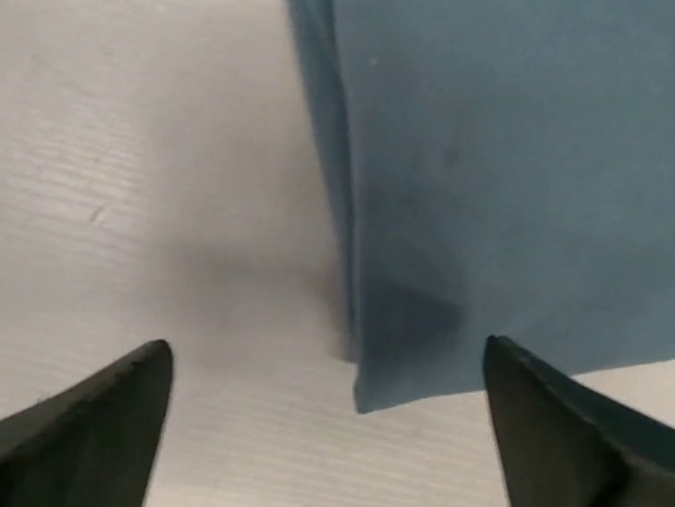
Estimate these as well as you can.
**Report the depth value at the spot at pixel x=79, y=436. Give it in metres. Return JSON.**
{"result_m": 0.102}

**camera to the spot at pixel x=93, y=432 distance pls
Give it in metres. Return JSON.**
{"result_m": 0.107}

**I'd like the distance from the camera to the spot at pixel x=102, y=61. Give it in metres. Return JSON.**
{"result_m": 0.154}

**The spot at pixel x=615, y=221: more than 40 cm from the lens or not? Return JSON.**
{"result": false}

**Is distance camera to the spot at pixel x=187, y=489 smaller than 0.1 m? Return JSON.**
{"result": false}

